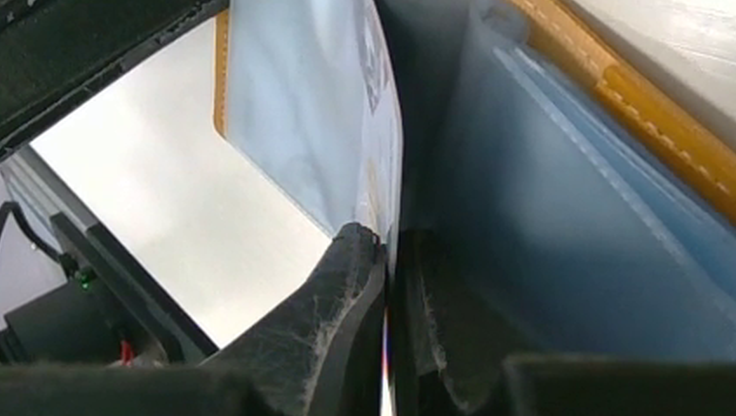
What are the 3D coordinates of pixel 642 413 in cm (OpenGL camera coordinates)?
(1.2, -0.9, -3.3)

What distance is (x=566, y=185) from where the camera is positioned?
11.0cm

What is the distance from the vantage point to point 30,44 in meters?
0.167

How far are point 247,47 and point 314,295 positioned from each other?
93 mm

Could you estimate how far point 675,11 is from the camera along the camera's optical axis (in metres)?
0.097

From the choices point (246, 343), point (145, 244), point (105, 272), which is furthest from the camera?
point (105, 272)

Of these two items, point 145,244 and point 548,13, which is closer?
point 548,13

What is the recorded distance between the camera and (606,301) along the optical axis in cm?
11.2

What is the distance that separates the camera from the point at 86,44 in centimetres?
17.1

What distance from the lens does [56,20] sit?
0.167m

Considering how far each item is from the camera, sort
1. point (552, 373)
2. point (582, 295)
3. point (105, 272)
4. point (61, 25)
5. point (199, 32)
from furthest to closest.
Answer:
point (105, 272)
point (199, 32)
point (61, 25)
point (582, 295)
point (552, 373)

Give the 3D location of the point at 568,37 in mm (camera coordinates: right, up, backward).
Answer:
(29, 25, -108)

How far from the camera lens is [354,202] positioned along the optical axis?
15.9 cm

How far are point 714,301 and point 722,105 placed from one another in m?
0.026

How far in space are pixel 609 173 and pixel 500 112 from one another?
2.0 cm

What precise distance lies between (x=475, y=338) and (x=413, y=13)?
2.20 inches

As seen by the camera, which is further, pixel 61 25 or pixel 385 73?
pixel 61 25

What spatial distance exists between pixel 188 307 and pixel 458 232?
0.279 m

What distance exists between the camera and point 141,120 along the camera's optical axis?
0.310 meters

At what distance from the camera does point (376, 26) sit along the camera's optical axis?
0.404ft

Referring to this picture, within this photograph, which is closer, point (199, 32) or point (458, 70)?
point (458, 70)

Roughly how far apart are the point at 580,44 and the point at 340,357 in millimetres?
57

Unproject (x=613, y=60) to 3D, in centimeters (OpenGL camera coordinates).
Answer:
(3.5, 2.1, -10.4)
